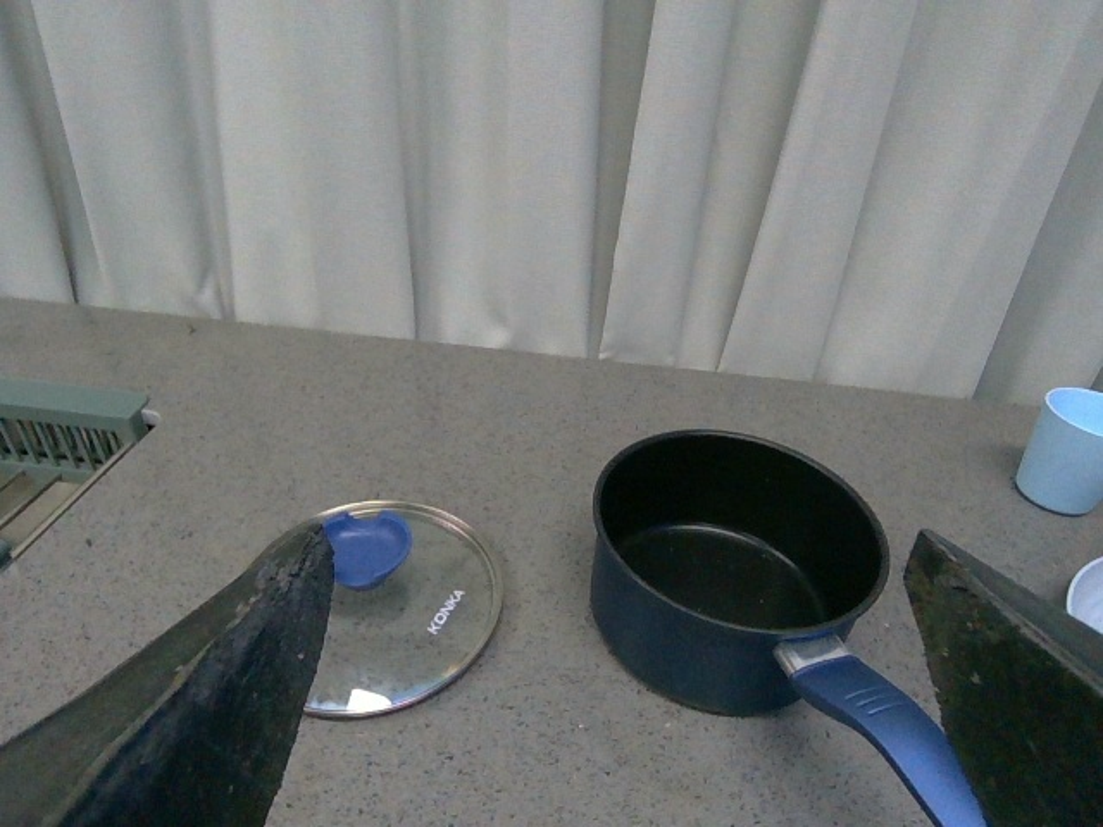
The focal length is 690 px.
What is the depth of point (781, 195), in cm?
59.9
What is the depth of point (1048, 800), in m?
0.075
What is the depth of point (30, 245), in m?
0.723
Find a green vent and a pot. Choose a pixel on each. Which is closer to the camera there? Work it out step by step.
Green vent: at (62, 431), depth ≈ 59.9 cm
Pot: at (741, 560), depth ≈ 48.3 cm
Comparison: 48.3 < 59.9
Closer: pot
